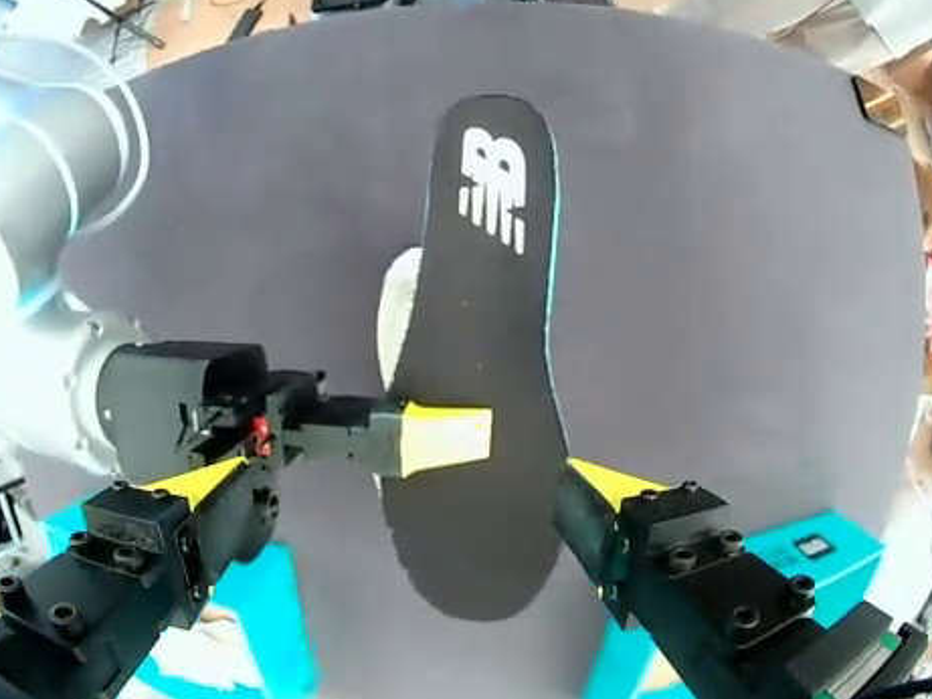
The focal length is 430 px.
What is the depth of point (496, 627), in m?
0.413
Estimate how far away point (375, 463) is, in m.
0.162
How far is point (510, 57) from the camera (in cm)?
39.7
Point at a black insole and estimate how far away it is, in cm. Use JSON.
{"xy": [476, 538], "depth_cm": 17.5}
